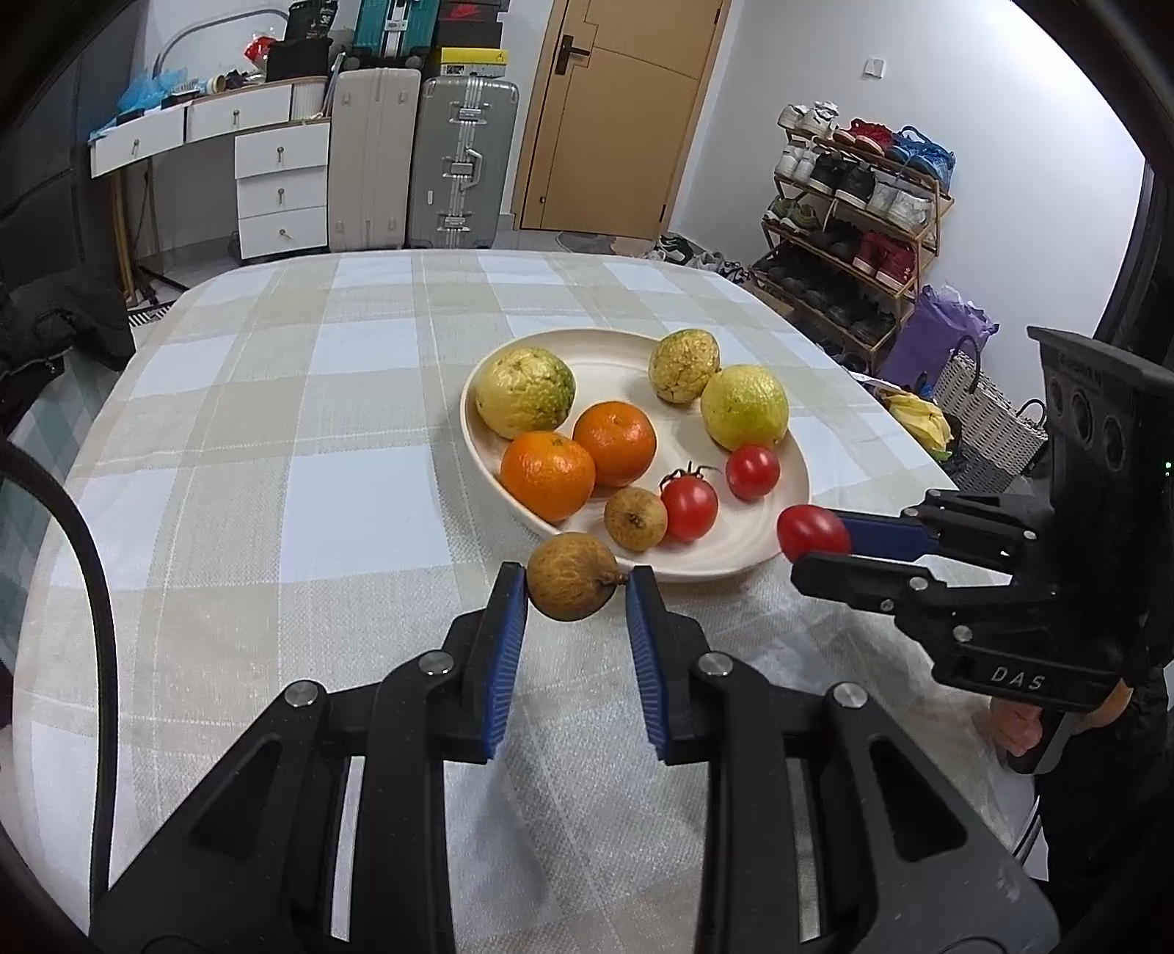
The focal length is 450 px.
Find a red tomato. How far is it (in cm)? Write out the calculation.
Position in the image: (752, 468)
Opposite edges: (744, 445), (761, 497)
Size in the image = sqrt((761 - 744)^2 + (497 - 445)^2) = 55 px
Physical size ≈ 2.9 cm
Distance from the camera = focal length * physical size / size in the image = 450 * 2.9 / 55 = 23.7 cm
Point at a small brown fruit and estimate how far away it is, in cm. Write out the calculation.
Position in the image: (633, 514)
Opposite edges: (619, 490), (652, 547)
Size in the image = sqrt((652 - 619)^2 + (547 - 490)^2) = 66 px
Physical size ≈ 2.8 cm
Distance from the camera = focal length * physical size / size in the image = 450 * 2.8 / 66 = 19.1 cm
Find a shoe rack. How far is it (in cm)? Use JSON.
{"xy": [927, 243], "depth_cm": 102.6}
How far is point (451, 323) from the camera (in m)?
0.325
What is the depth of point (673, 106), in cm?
176.1
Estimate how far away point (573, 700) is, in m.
0.147
